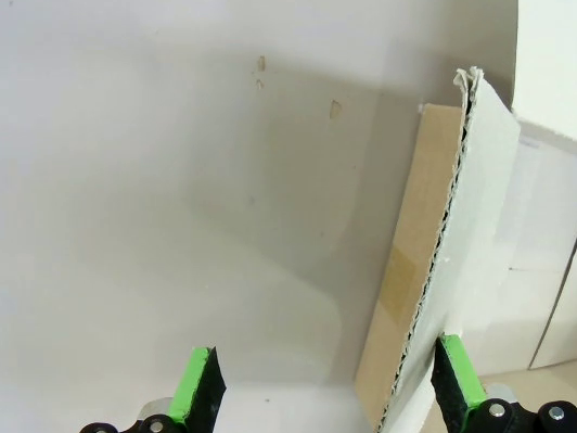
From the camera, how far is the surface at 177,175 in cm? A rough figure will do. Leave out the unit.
26
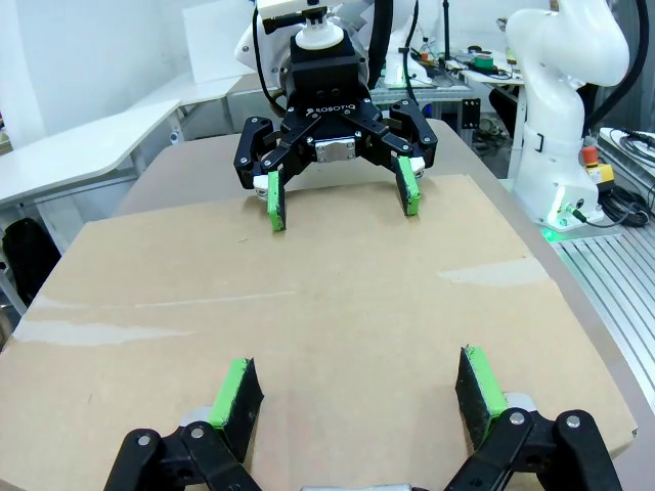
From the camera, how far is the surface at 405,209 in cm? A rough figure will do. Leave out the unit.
26
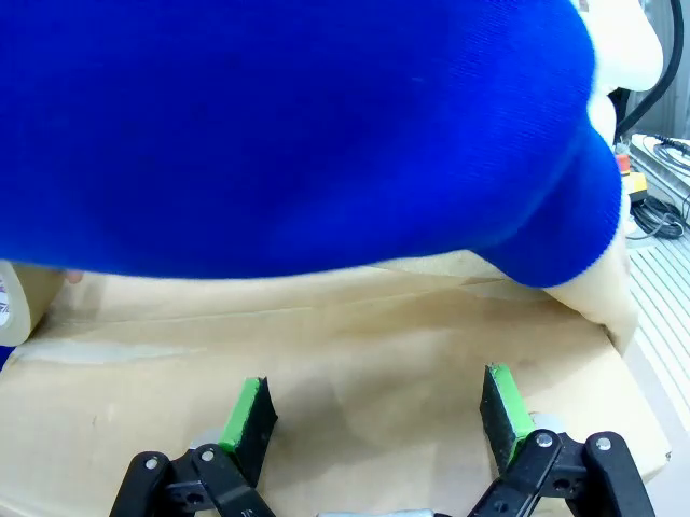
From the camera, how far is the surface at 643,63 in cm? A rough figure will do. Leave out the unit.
39
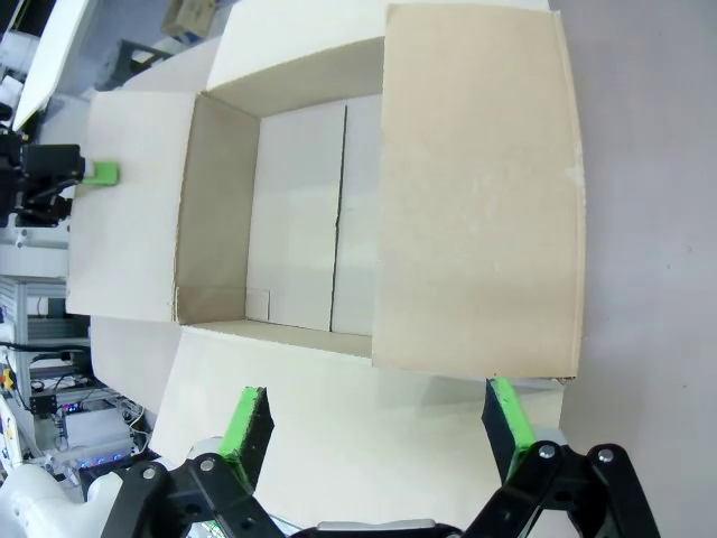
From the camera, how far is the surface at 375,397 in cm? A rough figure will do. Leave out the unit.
27
